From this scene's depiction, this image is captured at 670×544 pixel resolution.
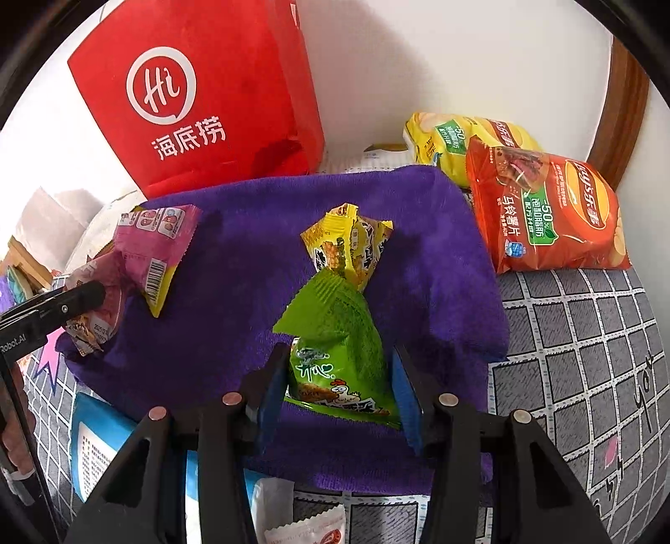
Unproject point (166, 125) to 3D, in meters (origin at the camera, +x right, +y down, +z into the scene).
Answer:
(-0.164, -0.151, 0.168)

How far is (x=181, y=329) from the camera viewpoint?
171mm

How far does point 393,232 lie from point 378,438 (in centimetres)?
14.5

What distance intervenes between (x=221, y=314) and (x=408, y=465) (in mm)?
156

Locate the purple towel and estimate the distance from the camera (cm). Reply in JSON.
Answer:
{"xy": [419, 268], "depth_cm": 17.5}

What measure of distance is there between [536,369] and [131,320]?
1.066ft

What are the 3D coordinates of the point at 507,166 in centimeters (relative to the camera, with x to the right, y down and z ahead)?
(12.4, -8.8, 14.7)

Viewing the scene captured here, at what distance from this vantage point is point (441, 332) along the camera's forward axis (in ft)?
0.438

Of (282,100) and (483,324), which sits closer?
(483,324)

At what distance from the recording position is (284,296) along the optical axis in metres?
0.177

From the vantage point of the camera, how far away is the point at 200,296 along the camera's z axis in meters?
0.186

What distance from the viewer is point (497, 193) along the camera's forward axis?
151 mm

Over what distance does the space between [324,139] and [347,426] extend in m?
0.314

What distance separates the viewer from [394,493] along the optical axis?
8.2cm

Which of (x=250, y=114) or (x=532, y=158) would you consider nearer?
(x=532, y=158)

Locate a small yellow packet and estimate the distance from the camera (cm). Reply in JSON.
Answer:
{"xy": [348, 247], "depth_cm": 13.1}

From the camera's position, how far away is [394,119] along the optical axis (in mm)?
274

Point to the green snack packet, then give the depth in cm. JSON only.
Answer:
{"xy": [339, 347], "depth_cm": 9.6}

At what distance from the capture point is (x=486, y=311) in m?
0.114

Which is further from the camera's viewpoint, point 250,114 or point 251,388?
point 250,114

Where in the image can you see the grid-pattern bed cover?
[586, 335]
